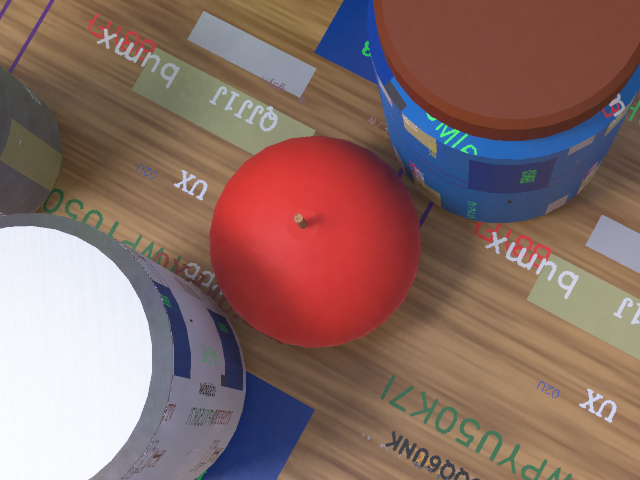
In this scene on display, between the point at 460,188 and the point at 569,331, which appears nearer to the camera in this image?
the point at 460,188

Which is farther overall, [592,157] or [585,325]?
[585,325]

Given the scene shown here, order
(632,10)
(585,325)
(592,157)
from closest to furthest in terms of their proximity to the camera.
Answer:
(632,10), (592,157), (585,325)

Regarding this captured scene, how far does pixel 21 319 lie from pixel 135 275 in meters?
0.03

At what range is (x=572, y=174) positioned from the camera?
1.108 feet

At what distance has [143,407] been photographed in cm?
28.5

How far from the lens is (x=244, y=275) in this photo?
34.7 centimetres

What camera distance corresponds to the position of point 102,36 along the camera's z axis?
419 mm

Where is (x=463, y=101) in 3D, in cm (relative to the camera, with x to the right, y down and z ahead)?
(3.3, -3.2, 28.2)

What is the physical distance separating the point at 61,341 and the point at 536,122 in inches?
4.84

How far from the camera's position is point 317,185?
0.34 m

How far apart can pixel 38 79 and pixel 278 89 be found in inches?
3.30

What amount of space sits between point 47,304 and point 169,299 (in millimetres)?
30

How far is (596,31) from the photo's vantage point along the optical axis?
0.28m

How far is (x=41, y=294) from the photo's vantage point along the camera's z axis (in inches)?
11.50

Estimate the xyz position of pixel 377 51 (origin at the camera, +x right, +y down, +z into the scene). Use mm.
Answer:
(14, -47, 305)

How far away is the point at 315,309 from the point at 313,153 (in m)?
0.04

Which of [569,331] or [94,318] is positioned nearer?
[94,318]

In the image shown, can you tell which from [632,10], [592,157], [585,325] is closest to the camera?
[632,10]

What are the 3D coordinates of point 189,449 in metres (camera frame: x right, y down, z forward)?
(-0.036, 0.058, 0.335)

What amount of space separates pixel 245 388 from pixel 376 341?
0.04m

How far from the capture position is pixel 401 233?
34.9 cm

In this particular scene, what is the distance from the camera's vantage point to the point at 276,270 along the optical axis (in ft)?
1.12
